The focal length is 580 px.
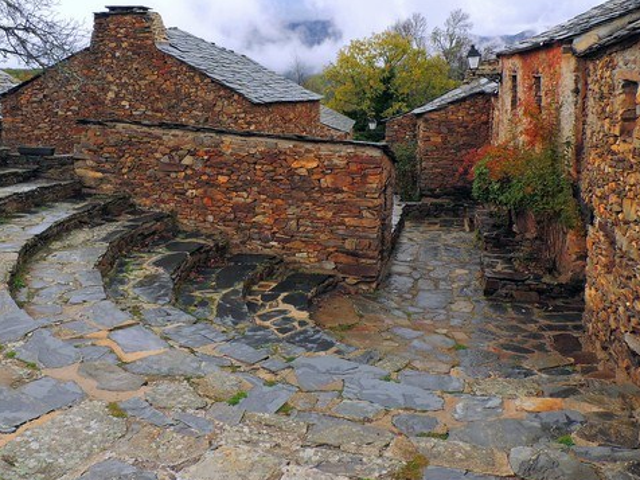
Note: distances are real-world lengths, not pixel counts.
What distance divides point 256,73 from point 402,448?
1572cm

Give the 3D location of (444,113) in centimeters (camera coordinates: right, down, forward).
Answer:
(385, -394, 1807)

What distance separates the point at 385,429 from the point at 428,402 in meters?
0.70

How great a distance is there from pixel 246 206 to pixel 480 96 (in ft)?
37.4

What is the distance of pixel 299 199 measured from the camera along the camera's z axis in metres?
8.66

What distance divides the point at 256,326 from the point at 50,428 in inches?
134

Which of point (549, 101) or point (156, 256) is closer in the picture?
point (156, 256)

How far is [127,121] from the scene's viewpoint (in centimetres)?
939

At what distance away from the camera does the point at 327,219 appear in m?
8.64

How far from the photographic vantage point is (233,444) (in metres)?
3.31

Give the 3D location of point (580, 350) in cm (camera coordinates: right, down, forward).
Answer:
(301, 127, 703)

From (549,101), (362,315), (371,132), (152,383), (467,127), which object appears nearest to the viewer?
(152,383)

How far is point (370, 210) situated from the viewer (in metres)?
8.53

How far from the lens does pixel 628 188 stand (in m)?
5.44

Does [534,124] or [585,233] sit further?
[534,124]

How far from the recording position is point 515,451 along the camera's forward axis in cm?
353

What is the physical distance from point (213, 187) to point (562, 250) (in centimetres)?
546

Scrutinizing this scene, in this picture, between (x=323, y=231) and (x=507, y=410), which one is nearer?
(x=507, y=410)

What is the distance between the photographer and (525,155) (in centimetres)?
1001

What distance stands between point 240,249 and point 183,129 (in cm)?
213

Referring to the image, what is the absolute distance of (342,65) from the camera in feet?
107

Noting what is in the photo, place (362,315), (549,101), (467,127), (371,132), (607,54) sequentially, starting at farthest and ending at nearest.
(371,132) > (467,127) > (549,101) > (362,315) > (607,54)

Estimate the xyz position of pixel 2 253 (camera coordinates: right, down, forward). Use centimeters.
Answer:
(-358, 15, 628)
